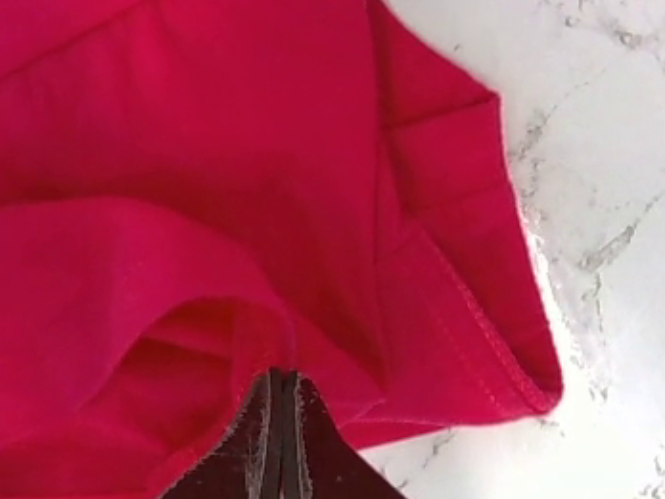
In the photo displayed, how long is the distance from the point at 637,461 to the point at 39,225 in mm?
165

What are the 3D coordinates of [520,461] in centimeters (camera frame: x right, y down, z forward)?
(5.0, 5.6, 19.8)

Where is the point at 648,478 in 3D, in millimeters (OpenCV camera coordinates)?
(82, 60, 195)

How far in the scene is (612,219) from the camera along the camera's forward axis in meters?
0.19

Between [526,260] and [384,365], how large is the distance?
43 mm

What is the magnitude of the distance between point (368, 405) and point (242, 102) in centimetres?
8.1

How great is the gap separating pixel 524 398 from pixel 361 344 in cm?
4.2

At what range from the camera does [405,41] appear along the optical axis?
18.7 cm

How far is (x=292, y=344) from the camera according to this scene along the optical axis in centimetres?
17.9

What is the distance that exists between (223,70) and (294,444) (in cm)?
11.0

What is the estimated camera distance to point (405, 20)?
189mm

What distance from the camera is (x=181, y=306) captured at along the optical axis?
0.18 m

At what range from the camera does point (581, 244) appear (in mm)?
190

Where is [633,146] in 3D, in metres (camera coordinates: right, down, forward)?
(0.073, -0.025, 0.186)

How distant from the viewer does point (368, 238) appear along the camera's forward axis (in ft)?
0.60

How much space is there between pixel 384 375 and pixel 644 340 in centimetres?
6.7

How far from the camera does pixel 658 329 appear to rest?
0.624 ft

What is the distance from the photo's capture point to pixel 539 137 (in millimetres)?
189
